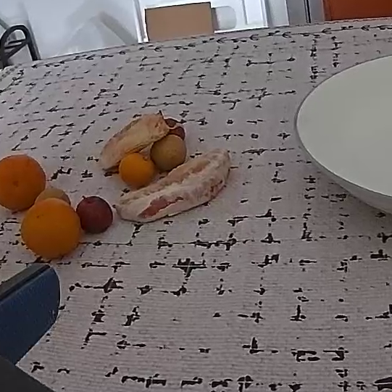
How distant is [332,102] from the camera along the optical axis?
1.228 feet

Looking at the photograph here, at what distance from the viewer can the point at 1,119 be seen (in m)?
0.556

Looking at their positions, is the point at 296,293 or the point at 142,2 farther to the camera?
the point at 142,2

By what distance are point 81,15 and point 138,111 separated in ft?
5.314

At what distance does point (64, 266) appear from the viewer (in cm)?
33.3

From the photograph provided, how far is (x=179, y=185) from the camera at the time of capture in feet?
1.151

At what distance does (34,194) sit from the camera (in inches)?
15.33

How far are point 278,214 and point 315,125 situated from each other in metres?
0.067

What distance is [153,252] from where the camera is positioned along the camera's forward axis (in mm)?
328

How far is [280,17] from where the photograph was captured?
1.779 m

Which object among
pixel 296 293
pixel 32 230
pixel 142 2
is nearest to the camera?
pixel 296 293

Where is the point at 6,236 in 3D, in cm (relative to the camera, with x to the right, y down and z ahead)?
(-13.6, 3.1, 37.1)

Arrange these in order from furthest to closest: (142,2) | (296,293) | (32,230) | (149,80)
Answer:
(142,2), (149,80), (32,230), (296,293)

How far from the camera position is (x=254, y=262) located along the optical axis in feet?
0.991

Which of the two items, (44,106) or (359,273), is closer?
(359,273)

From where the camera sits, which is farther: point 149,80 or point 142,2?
point 142,2

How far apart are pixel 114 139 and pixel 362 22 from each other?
1.115 feet

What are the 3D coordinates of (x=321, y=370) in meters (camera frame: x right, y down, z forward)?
(0.055, 0.080, 0.232)

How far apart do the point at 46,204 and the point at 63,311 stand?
0.239ft

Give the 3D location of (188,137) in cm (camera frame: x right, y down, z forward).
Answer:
(-0.6, -4.7, 43.2)

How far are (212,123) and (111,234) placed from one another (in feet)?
0.465

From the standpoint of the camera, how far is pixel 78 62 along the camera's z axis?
0.658 metres

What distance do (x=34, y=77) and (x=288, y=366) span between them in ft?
1.731
